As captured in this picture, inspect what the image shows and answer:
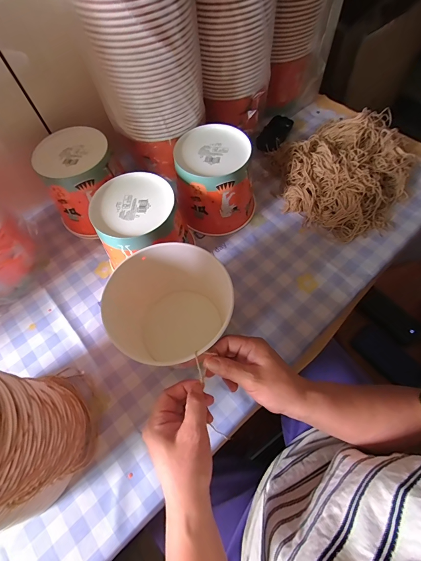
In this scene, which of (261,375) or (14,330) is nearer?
(261,375)

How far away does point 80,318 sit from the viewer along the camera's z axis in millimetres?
501

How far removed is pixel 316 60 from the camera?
2.025ft

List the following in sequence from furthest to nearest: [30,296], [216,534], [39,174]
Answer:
1. [30,296]
2. [39,174]
3. [216,534]

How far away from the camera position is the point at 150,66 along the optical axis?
389 mm

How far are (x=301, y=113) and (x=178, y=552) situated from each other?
85.8cm

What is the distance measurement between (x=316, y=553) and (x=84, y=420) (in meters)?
0.323

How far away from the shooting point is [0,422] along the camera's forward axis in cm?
26.8

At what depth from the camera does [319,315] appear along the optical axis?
1.551 feet

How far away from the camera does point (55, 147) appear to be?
1.646 feet

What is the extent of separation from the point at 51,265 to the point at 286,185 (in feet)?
1.620

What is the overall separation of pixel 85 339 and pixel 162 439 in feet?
0.842

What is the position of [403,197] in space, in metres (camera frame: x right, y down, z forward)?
(0.377, -0.162, 0.548)

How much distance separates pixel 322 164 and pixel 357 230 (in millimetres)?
143

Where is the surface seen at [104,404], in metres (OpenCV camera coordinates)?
(-0.159, 0.184, 0.434)

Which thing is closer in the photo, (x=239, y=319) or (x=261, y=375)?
(x=261, y=375)

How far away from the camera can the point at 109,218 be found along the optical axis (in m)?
0.433

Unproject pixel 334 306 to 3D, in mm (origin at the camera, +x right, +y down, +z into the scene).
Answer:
(208, 42, 478)

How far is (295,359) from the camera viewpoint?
44.9cm

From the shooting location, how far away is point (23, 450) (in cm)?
29.6

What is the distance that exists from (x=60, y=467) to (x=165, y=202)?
0.373m

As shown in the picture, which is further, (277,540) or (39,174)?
(39,174)

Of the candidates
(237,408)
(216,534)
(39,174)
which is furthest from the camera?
(39,174)
